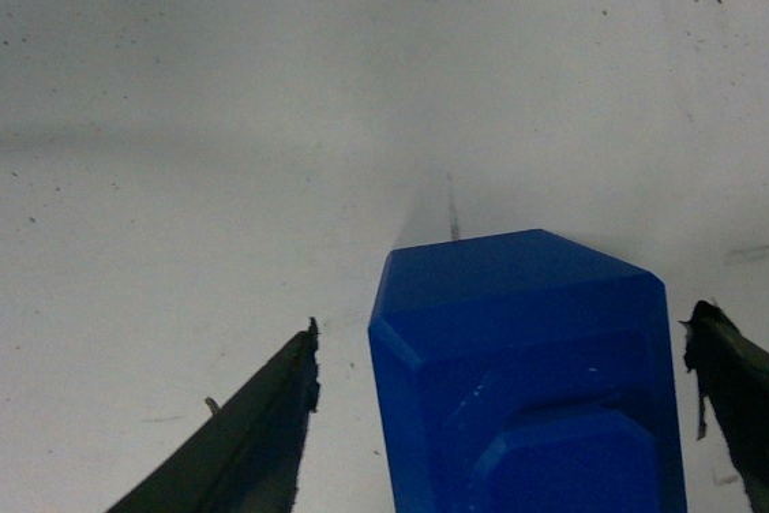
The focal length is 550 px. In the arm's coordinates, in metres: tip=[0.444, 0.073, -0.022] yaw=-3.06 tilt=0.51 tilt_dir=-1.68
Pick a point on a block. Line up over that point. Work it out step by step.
Block: at (525, 386)
Where the gripper would land: (479, 335)
Gap right in the image ≈ 0.000 m
Gap up in the image ≈ 0.001 m
Image right, in the arm's axes = (cos(yaw), sin(yaw)) = (cos(-3.06), sin(-3.06)) = (-0.997, -0.082)
Image up, in the arm's axes = (-sin(yaw), cos(yaw)) = (0.082, -0.997)
Move = gap right * image right + gap up * image up = 0.000 * (-0.997, -0.082) + 0.001 * (0.082, -0.997) = (0.000, -0.001) m
Goal = tip + move = (0.444, 0.073) + (0.000, -0.001) = (0.444, 0.072) m
Length of the move = sqrt(0.000^2 + (-0.001)^2) = 0.001 m
Already lined up (within 0.02 m)? 0.001 < 0.02, so yes
